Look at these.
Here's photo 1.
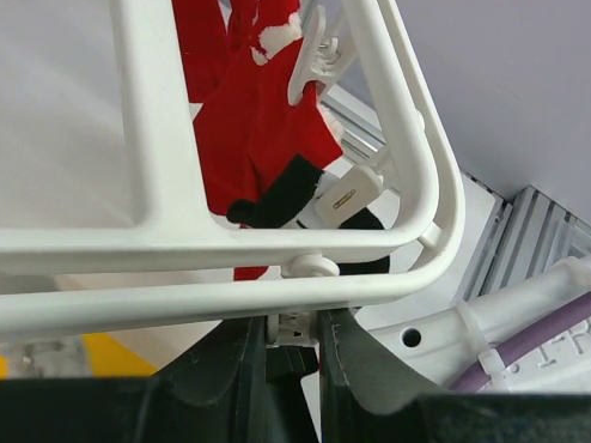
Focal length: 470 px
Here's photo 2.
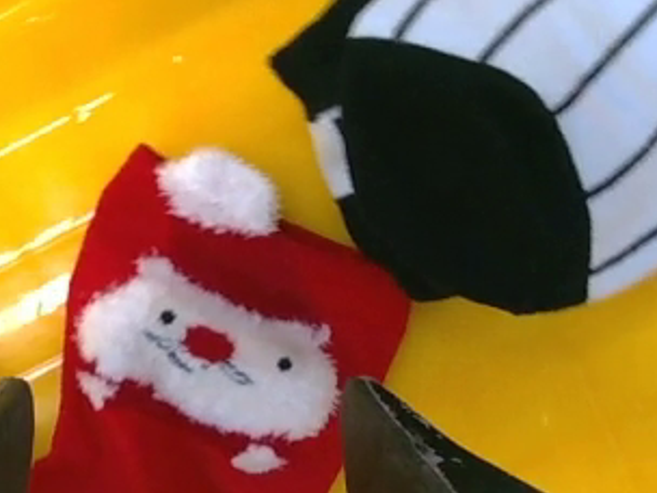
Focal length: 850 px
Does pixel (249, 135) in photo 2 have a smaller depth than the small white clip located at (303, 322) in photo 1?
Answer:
nope
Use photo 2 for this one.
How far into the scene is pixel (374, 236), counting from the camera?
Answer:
0.195 meters
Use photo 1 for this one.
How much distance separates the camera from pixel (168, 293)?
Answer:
0.091 meters
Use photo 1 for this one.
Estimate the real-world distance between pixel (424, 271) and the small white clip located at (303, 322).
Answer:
0.036 meters
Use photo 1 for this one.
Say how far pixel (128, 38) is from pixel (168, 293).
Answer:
0.060 meters
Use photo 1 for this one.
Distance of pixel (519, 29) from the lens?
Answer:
0.585 meters
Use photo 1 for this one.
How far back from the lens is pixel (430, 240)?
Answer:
0.139 meters
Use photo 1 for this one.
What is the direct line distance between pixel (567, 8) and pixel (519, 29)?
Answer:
0.054 meters
